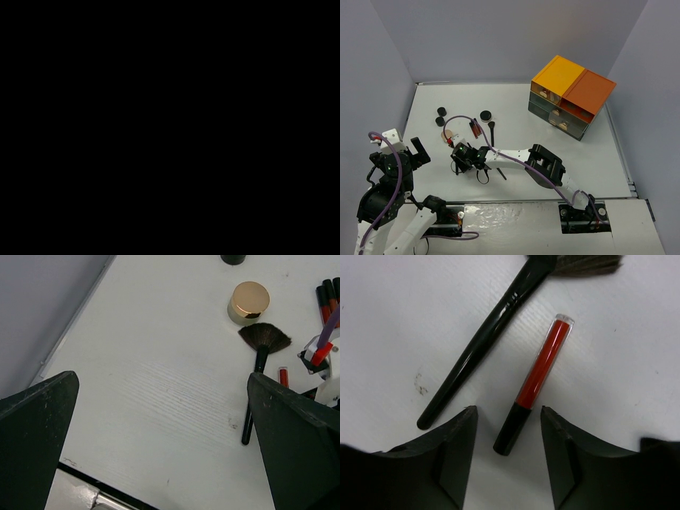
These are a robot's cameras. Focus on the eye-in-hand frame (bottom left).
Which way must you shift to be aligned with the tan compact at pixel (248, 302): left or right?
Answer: Right.
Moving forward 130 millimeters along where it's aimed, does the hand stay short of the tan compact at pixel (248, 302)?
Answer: Yes.
